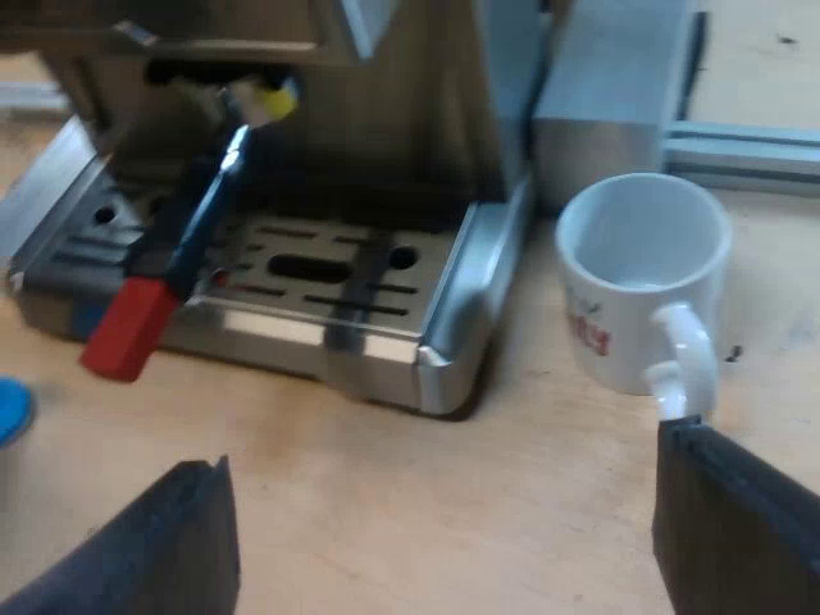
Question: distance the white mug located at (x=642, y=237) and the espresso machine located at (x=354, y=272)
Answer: around 16.6 cm

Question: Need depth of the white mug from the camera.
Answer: around 44.1 cm

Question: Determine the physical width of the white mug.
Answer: around 7.7 cm

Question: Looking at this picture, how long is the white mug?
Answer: around 12.0 cm

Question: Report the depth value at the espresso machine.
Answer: around 46.3 cm

